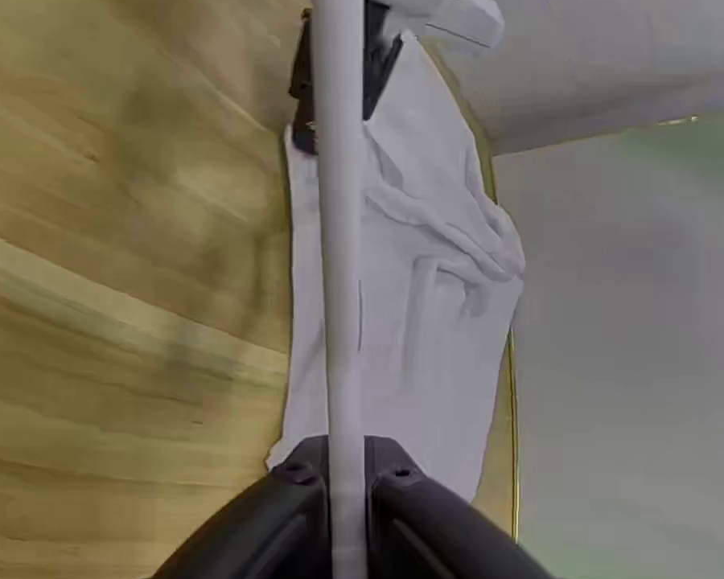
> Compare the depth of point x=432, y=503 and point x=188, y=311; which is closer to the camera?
point x=432, y=503
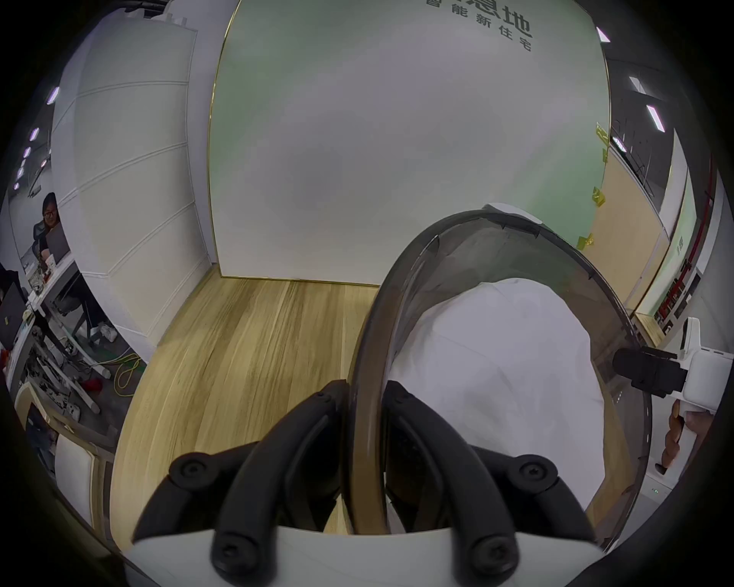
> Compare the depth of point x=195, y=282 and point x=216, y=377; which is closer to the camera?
point x=216, y=377
